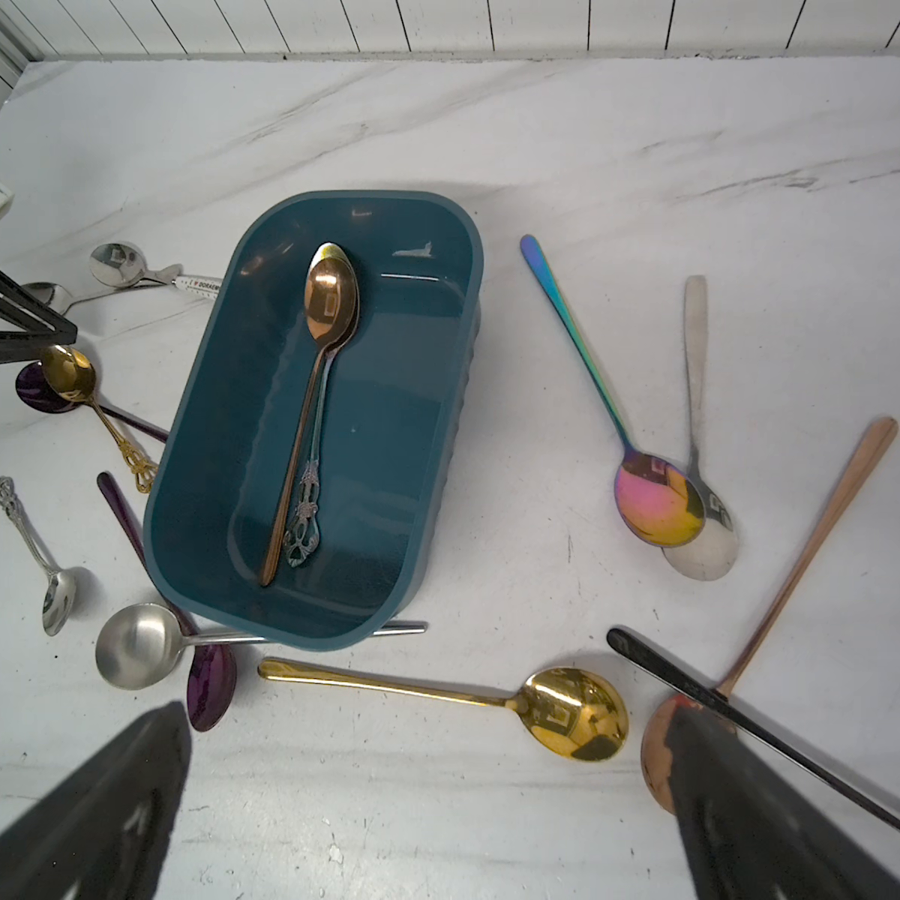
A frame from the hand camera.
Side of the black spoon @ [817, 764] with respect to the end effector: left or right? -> right
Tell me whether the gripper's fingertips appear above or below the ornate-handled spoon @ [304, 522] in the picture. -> below
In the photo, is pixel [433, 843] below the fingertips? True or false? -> true
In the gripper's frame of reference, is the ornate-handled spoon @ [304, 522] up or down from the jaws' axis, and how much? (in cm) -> 9.6 centimetres down
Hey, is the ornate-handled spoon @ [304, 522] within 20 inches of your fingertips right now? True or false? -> true
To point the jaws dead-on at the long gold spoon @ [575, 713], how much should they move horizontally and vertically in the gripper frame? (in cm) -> 7.0 centimetres right, 12.2 centimetres down
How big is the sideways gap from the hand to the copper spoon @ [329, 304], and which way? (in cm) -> 6.7 centimetres left
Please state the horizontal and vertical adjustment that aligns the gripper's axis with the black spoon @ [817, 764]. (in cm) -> 17.7 centimetres right, 13.3 centimetres down
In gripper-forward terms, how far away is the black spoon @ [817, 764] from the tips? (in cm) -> 8.3 centimetres
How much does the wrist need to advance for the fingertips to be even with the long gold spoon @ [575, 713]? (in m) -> 0.099 metres
